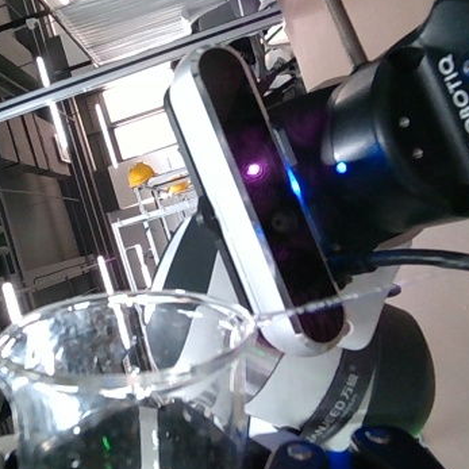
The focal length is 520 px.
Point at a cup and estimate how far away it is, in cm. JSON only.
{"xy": [123, 385], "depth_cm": 9.3}
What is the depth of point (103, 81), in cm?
137.1
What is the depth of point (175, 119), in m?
0.221
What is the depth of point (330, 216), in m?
0.223
